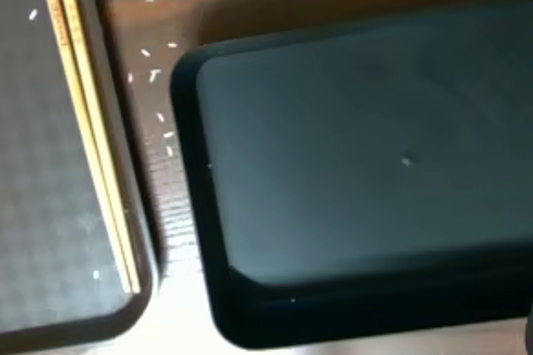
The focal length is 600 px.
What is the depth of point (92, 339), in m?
0.41
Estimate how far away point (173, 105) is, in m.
0.35
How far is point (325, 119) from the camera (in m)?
0.37
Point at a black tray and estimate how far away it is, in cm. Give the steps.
Pixel: (429, 165)
Opposite edges: (410, 14), (459, 323)
Span in the image = √((459 - 410)² + (323 - 14)²) = 313 px
True span ≈ 19.2 cm
Distance from the camera = focal length × true span / span in the image = 600 × 19.2 / 313 = 36.8 cm
